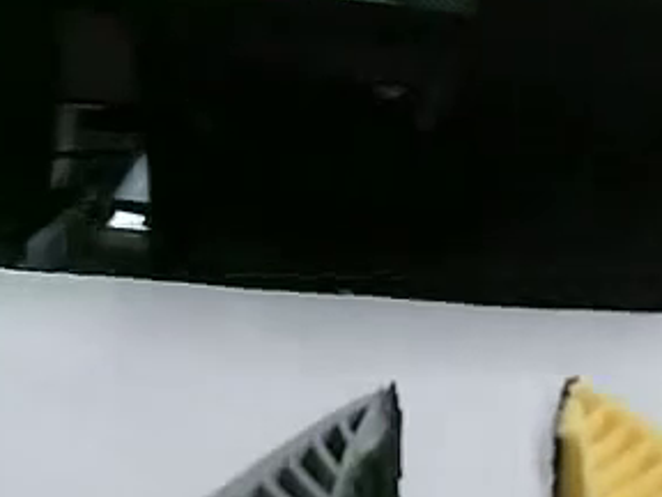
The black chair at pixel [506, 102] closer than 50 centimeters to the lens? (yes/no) No
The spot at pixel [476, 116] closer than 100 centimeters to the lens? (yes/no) Yes
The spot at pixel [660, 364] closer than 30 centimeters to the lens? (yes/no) No
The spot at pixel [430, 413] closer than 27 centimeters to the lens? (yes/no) No
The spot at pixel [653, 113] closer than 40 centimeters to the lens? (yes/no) No
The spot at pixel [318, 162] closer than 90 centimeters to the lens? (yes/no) Yes
